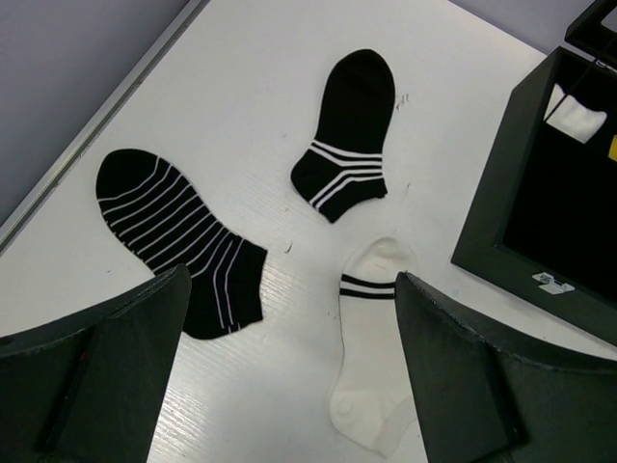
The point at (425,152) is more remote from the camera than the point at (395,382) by 7 centimetres.
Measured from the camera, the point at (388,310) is 36 centimetres away.
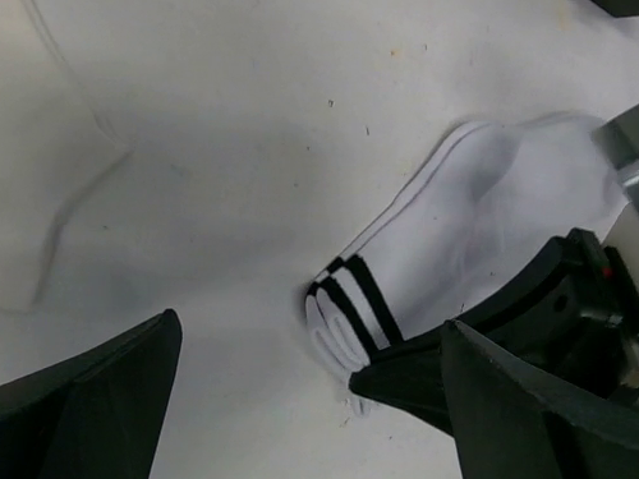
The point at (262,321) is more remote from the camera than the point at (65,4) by 7 centimetres.
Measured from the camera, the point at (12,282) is 17 centimetres away.
